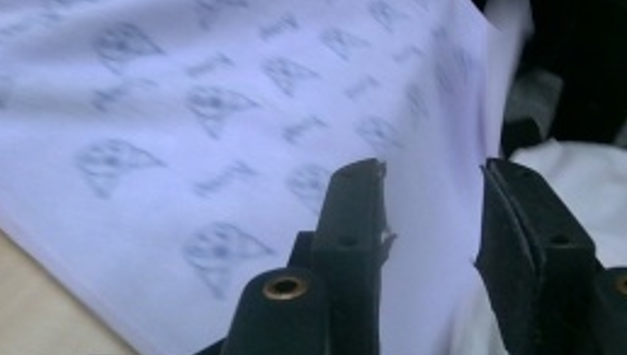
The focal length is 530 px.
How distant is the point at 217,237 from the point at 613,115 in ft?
1.439

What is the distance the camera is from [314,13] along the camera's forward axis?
34.3cm

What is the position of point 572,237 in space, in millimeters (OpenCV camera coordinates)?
(37, 9, 71)

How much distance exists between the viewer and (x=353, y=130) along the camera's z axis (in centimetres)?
28.0

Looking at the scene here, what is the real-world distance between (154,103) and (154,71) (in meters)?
0.022

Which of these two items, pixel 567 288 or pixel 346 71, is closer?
pixel 567 288

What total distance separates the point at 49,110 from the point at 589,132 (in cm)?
48.0

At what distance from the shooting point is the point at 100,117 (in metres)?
0.249

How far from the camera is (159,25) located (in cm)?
29.1

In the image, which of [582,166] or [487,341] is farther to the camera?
[582,166]

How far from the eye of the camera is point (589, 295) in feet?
0.219

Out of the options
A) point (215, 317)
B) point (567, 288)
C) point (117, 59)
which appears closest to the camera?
point (567, 288)

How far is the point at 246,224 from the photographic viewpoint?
226mm

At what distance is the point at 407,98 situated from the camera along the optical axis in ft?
1.009

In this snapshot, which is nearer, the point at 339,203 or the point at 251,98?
the point at 339,203

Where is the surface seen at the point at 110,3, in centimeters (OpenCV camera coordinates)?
(-10.2, -8.9, 28.3)

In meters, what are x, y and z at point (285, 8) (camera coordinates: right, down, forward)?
(-0.017, -0.106, 0.336)

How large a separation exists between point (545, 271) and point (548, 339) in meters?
0.011

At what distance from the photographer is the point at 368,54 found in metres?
0.327

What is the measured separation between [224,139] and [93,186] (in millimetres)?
61

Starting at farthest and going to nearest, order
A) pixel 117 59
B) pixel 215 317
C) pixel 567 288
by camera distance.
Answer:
pixel 117 59 → pixel 215 317 → pixel 567 288

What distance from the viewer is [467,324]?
0.236 meters

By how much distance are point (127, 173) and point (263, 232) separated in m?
0.062
